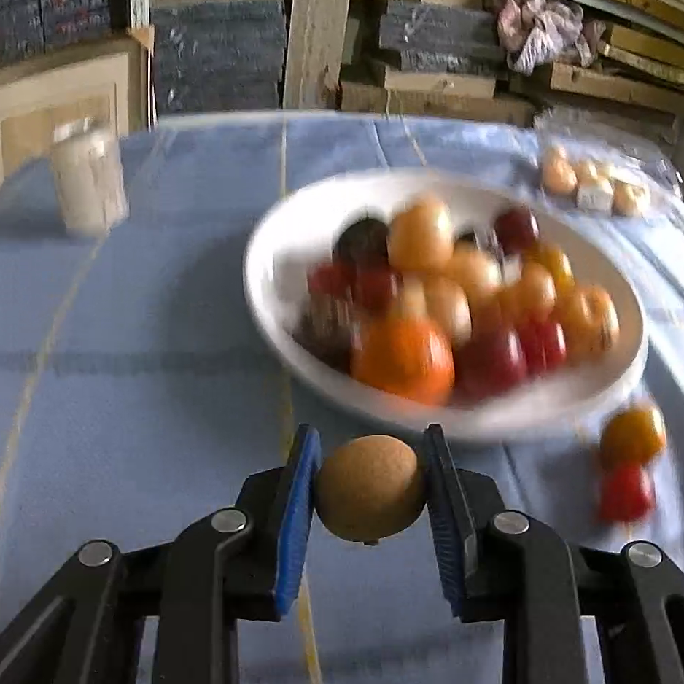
### width check, the orange fruit near column 403, row 355 vs 3 cm: is it wider
Yes.

### The orange fruit near column 403, row 355 is how far from the camera?
About 18.5 cm.

